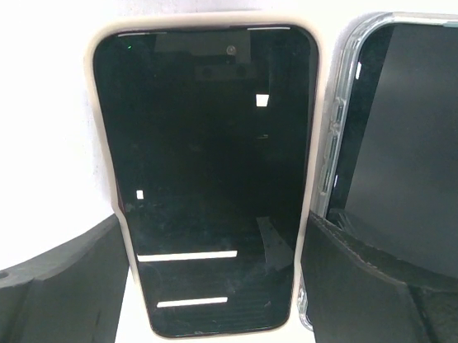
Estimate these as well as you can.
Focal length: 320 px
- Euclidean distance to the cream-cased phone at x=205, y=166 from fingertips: 0.041 metres
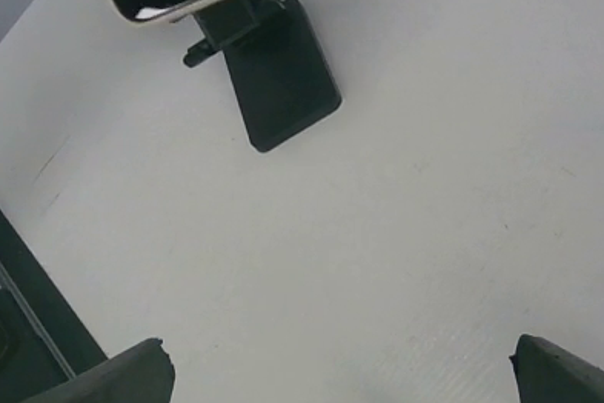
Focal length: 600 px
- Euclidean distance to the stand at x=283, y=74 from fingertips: 0.319 metres
